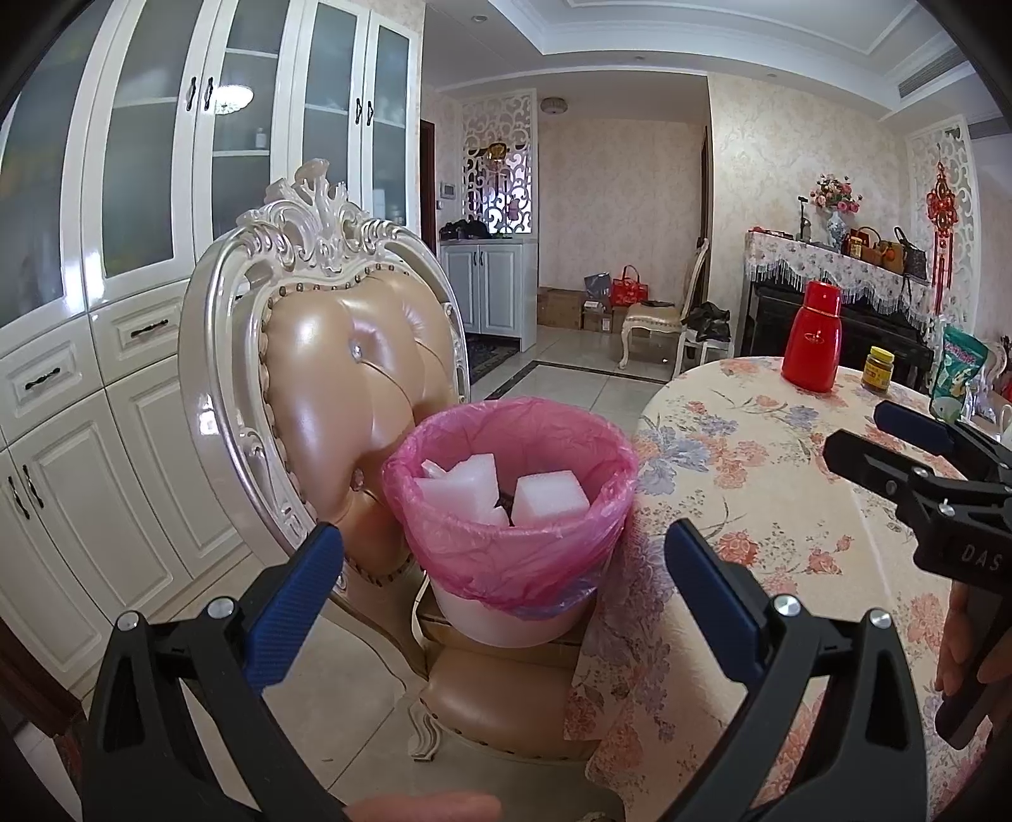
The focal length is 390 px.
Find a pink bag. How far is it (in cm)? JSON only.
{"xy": [525, 572], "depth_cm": 30.0}
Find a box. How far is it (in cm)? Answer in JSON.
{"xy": [560, 306], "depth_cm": 412.6}
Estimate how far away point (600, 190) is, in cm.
359.7
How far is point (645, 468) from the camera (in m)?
0.42
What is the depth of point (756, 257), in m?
1.96
